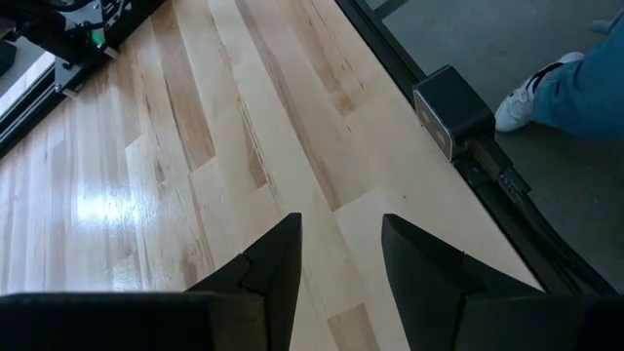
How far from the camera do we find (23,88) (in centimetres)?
63.3

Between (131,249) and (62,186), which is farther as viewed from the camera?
(62,186)

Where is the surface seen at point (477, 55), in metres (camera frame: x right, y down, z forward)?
(0.559, -0.422, 1.071)

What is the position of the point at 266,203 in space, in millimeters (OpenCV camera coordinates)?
(-43, 22, 286)

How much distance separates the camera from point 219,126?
343 millimetres

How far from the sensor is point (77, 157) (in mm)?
461

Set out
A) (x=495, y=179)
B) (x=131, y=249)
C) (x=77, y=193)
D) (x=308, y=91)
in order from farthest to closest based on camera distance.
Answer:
(x=77, y=193) > (x=131, y=249) > (x=308, y=91) > (x=495, y=179)

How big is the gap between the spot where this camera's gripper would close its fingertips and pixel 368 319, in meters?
0.14

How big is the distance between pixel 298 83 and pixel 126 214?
25.6cm

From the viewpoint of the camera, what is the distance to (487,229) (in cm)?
20.3

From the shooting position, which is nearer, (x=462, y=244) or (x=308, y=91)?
(x=462, y=244)

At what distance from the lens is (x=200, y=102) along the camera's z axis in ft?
1.21

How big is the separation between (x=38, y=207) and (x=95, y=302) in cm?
58.7

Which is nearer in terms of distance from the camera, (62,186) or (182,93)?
(182,93)

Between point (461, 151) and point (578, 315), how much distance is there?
0.568 feet

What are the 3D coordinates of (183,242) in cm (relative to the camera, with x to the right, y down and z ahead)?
(-13.1, 6.4, 31.8)

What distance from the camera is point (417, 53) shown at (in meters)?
1.17

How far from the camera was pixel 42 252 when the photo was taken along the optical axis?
43.2 centimetres

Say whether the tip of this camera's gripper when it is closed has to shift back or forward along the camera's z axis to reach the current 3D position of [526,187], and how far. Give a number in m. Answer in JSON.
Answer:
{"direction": "forward", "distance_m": 0.056}

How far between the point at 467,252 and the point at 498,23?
3.844ft

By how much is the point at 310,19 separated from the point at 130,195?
0.958ft

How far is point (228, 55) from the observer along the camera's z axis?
14.59 inches

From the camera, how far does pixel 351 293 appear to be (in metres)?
0.23

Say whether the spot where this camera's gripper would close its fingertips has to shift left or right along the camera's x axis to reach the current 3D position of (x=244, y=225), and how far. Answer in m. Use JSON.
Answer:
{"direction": "left", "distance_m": 0.074}

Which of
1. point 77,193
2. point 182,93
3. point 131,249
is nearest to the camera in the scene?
point 131,249

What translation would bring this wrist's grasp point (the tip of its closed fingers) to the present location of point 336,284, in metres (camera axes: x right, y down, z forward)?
(0.007, 0.060, 0.127)

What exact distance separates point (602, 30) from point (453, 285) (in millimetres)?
1274
